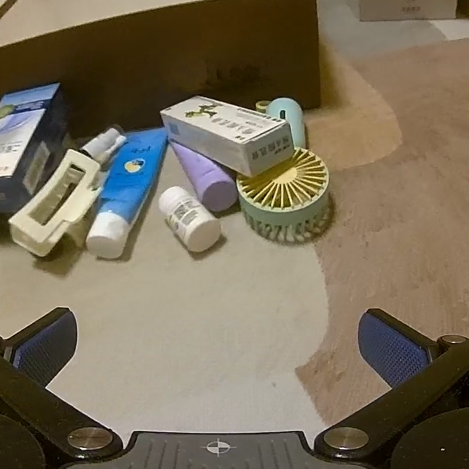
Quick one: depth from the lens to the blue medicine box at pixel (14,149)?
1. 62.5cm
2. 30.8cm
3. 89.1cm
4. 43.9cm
2
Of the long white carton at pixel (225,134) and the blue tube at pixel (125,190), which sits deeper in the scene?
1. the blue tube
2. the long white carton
1
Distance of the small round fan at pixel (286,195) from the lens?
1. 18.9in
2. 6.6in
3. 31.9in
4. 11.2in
4
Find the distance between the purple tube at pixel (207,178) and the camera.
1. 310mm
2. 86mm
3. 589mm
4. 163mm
1
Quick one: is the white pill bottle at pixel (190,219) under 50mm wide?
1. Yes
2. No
1
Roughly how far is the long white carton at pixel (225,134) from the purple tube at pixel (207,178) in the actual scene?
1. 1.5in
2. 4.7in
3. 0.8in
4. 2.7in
1
